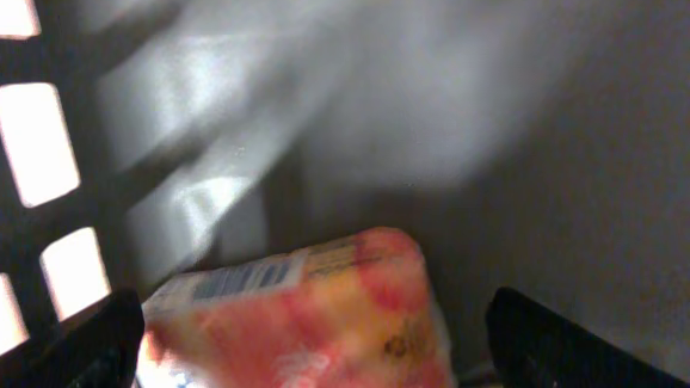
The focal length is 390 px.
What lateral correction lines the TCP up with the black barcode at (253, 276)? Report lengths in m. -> Left: 0.014 metres.
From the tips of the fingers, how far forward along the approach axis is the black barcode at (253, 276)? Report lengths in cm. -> 0.7 centimetres.
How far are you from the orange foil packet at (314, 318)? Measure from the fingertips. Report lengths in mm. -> 10 millimetres.
